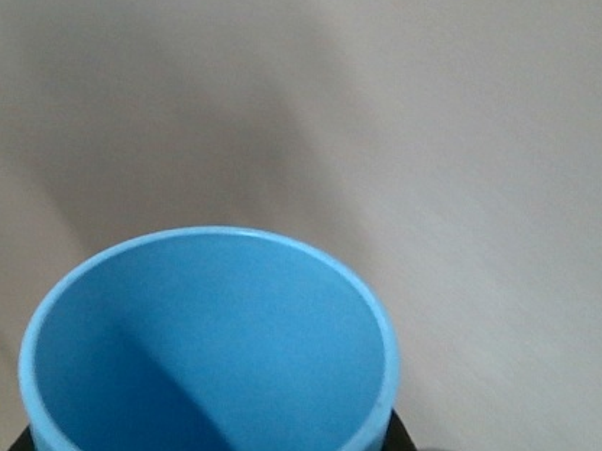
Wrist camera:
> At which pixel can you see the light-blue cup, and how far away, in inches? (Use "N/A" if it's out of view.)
(207,375), 6.3 inches
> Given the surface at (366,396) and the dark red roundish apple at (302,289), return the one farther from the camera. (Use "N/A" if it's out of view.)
N/A
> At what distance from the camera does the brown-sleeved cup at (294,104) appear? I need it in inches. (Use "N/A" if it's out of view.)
N/A
